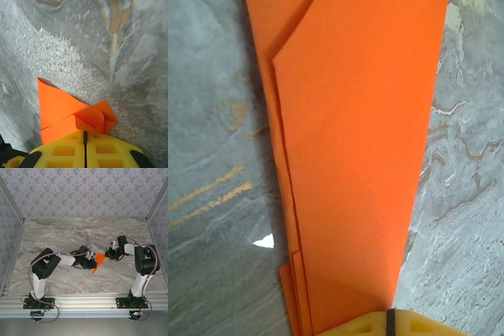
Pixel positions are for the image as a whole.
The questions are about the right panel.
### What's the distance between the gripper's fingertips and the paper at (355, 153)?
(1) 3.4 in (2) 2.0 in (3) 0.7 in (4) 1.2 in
2

